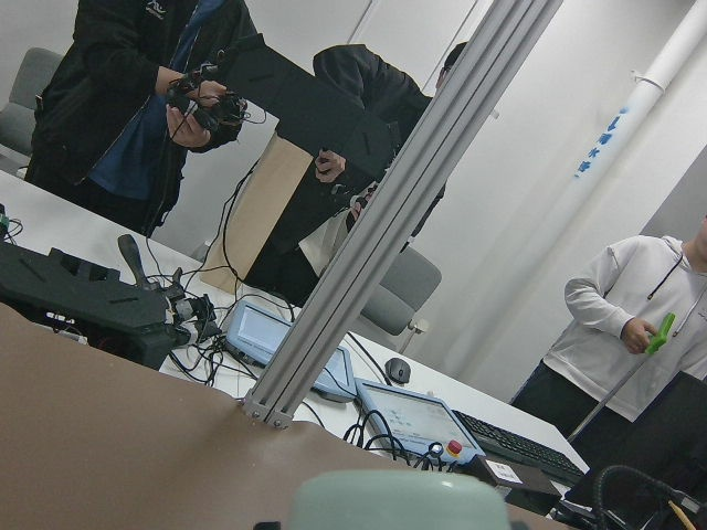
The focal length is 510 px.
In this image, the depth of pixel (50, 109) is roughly 1.34m.
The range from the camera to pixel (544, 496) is 1.08m.
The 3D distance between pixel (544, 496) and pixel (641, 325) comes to 0.94m.
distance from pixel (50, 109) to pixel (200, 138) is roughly 0.39m
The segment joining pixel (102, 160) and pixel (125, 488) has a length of 1.18m.
